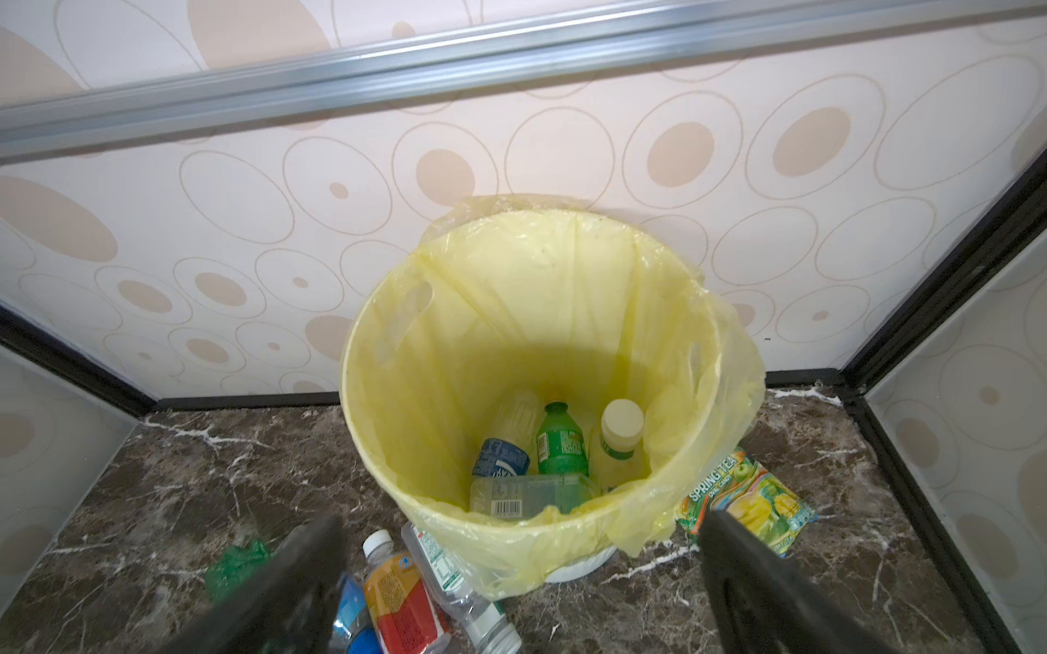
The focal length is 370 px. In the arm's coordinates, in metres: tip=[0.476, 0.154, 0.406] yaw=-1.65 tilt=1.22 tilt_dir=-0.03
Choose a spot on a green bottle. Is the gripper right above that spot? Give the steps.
Green bottle: pixel (561, 443)
Going straight down, the gripper lands at: (571, 648)
Gap right in the picture ≈ 0.009 m, after correcting for the viewing angle (in raw pixels, the point is left of the landing spot)
Gap up in the picture ≈ 0.173 m
Picture right, in the arm's axes = (cos(yaw), sin(yaw)) = (cos(-1.65), sin(-1.65)) = (-0.079, -0.997)
Picture up, in the arm's axes = (-sin(yaw), cos(yaw)) = (0.997, -0.079)
Move = gap right · picture right + gap up · picture up = 0.009 · (-0.079, -0.997) + 0.173 · (0.997, -0.079) = (0.172, -0.023) m
Goal = tip + move = (0.476, 0.154) + (0.172, -0.023) = (0.648, 0.131) m
Length of the move = √(0.172² + (-0.023)²) = 0.174 m
Lined up (within 0.02 m)? 0.174 ≥ 0.02, so no
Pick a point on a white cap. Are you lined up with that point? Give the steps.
White cap: pixel (623, 416)
Going straight down, the gripper lands at: (571, 648)
Gap right in the picture ≈ 0.071 m
Gap up in the picture ≈ 0.151 m
Picture right, in the arm's axes = (cos(yaw), sin(yaw)) = (cos(-1.65), sin(-1.65)) = (-0.079, -0.997)
Picture up, in the arm's axes = (-sin(yaw), cos(yaw)) = (0.997, -0.079)
Move = gap right · picture right + gap up · picture up = 0.071 · (-0.079, -0.997) + 0.151 · (0.997, -0.079) = (0.145, -0.083) m
Goal = tip + move = (0.476, 0.154) + (0.145, -0.083) = (0.621, 0.071) m
Length of the move = √(0.145² + (-0.083)²) = 0.167 m
Lined up (within 0.02 m)? 0.167 ≥ 0.02, so no
